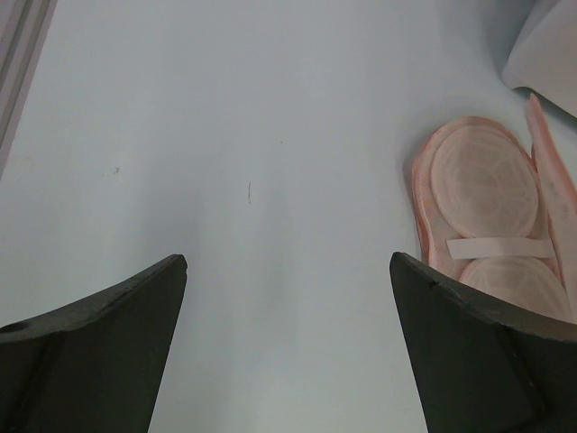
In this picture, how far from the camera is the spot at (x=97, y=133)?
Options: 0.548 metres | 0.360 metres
0.360 metres
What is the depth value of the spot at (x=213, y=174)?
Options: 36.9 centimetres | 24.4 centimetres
36.9 centimetres
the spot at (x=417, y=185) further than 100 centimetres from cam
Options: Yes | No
No
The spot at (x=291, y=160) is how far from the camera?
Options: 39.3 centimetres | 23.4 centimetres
39.3 centimetres
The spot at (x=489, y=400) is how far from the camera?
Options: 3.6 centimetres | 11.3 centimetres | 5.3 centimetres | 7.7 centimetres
7.7 centimetres
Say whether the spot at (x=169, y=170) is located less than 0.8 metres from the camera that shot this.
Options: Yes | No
Yes
